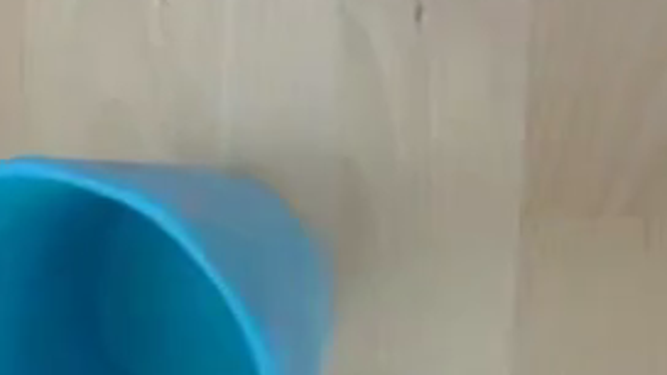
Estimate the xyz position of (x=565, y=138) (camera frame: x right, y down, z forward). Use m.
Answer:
(0.059, -0.012, 0.217)

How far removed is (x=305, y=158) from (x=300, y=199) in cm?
1.2

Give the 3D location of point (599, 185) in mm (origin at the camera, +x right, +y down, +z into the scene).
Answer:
(68, 0, 216)

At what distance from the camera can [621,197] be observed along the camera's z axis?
0.707 ft

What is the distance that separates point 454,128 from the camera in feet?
0.723

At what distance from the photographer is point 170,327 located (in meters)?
0.224

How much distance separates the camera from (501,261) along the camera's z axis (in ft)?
0.725

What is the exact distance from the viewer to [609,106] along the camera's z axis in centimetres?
21.5

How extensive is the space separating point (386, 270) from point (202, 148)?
0.064 meters

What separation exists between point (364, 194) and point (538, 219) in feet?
0.154

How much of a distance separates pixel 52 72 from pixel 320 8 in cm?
8.2

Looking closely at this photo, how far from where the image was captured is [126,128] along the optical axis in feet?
0.771

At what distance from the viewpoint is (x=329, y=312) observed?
226 mm

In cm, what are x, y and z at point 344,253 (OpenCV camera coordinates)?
(0.3, 1.9, 22.7)

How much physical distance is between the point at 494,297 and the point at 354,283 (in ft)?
0.127

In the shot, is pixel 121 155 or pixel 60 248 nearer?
pixel 60 248

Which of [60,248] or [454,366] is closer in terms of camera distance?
[60,248]

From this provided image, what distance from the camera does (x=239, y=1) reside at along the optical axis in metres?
0.227

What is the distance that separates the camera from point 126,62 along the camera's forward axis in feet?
0.766

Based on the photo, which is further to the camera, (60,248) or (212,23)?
(212,23)

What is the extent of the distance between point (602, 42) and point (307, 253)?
92 mm
